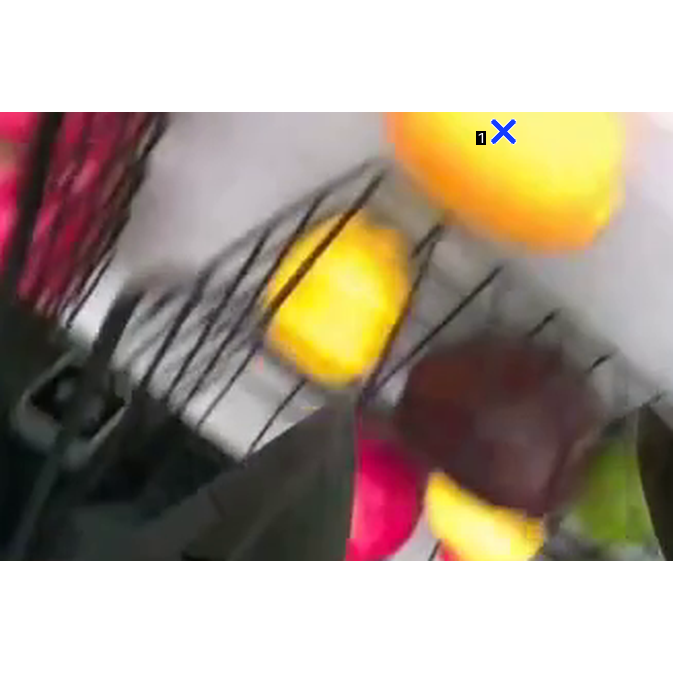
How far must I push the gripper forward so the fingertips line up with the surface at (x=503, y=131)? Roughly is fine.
93mm
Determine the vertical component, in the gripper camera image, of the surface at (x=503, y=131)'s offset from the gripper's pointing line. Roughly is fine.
up: 40mm
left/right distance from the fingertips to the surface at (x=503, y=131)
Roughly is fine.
right: 7mm
